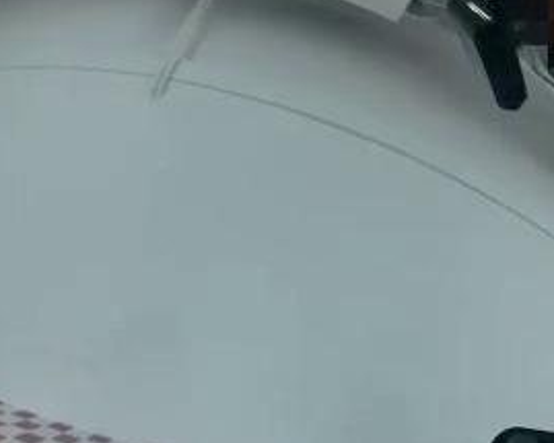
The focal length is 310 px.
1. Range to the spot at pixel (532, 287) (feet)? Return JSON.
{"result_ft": 3.9}
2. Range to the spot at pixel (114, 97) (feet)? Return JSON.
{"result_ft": 4.3}
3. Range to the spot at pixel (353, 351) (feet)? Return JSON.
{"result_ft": 3.1}
